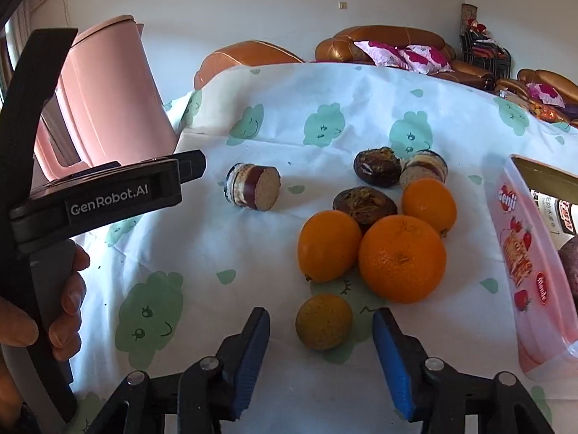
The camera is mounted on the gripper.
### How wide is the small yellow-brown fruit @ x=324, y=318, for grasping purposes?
2.6 cm

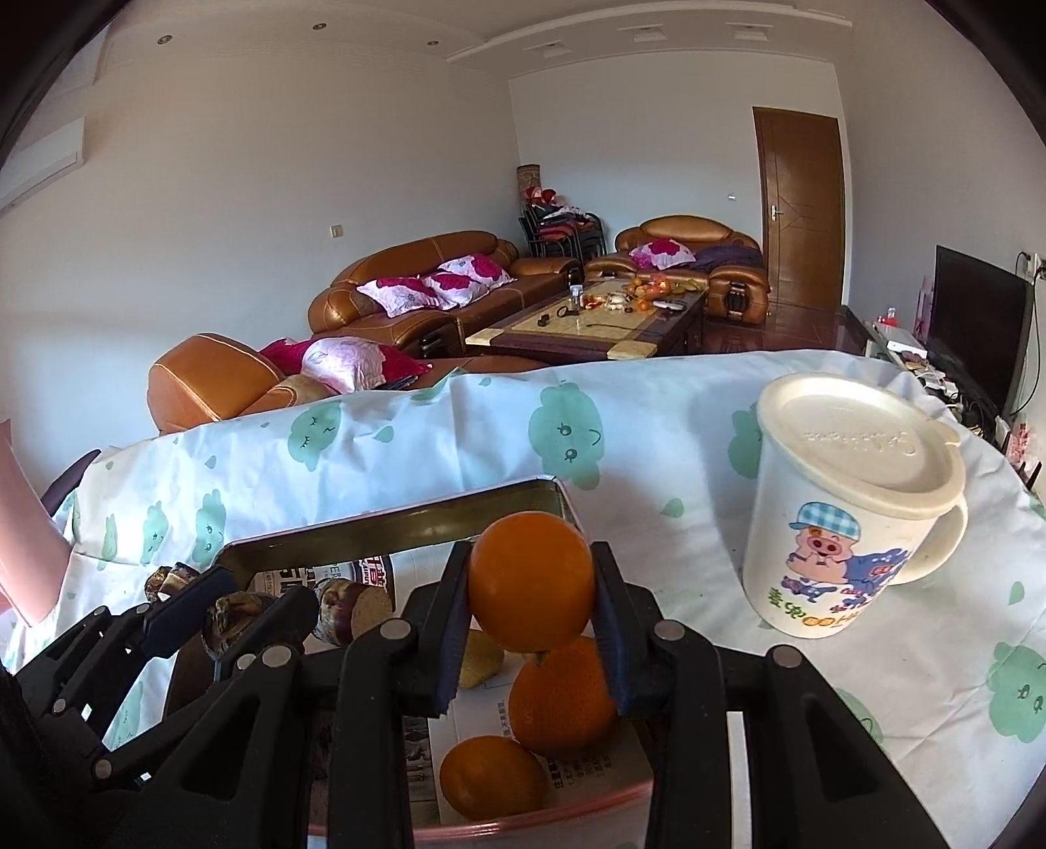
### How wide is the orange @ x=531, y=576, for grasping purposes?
3.3 cm

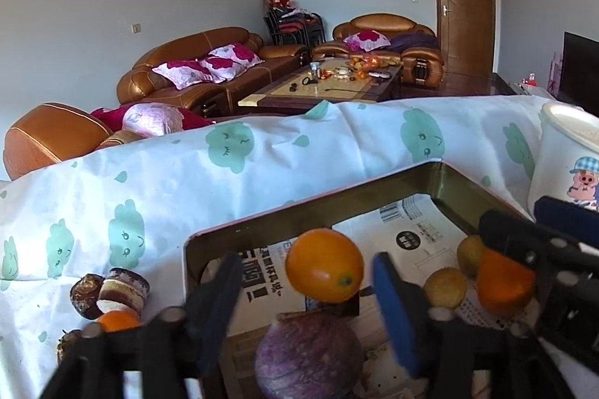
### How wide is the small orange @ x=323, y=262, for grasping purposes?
3.6 cm

